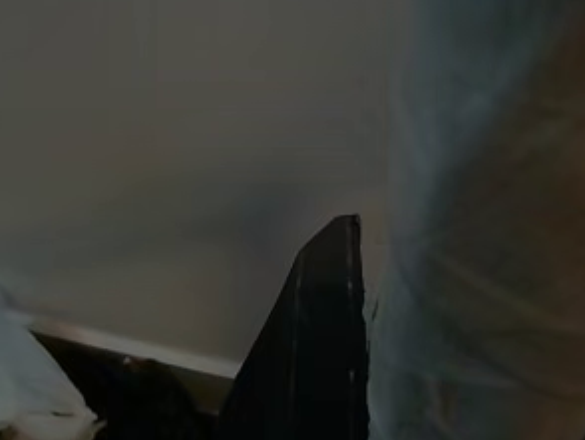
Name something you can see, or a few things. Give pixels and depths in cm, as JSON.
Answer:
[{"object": "pale taped broom handle", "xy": [566, 208], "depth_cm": 5.4}]

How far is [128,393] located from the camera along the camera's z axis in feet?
2.32

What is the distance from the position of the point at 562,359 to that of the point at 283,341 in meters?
0.03

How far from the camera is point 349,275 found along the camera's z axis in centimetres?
8.4

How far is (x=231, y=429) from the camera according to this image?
75 millimetres

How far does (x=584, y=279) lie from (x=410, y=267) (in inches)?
0.49

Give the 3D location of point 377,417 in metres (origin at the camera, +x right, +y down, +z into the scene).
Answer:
(0.007, 0.015, 0.065)

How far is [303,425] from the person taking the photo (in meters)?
0.07

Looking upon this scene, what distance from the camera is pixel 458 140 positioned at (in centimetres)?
5.5

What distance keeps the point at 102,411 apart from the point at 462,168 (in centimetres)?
67.9

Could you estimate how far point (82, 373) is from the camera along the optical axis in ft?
2.36

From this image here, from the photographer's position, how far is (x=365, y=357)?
0.242 feet

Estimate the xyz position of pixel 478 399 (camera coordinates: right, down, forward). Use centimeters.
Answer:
(1.4, 1.3, 5.9)

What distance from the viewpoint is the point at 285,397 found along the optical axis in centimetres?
7.0
